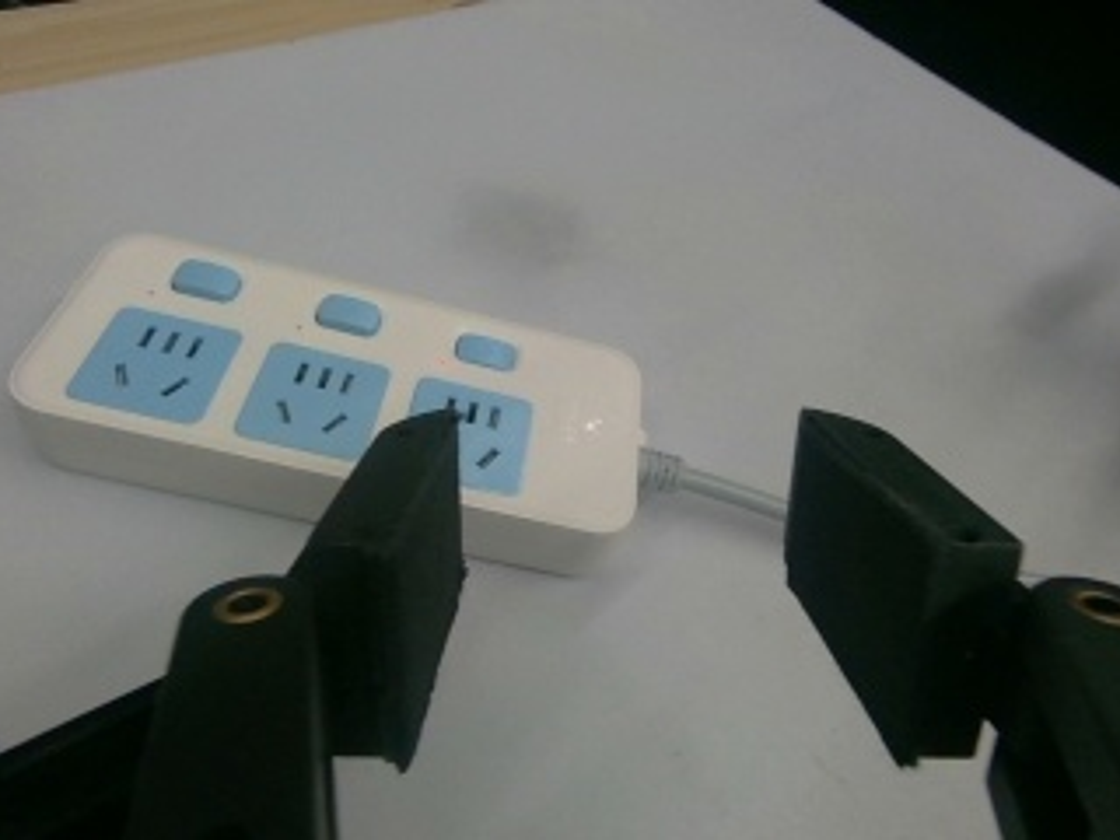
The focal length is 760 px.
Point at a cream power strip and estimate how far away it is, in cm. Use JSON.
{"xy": [218, 372], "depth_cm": 20.5}
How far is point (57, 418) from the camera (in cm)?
18.8
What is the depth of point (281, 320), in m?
0.22
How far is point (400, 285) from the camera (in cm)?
28.4
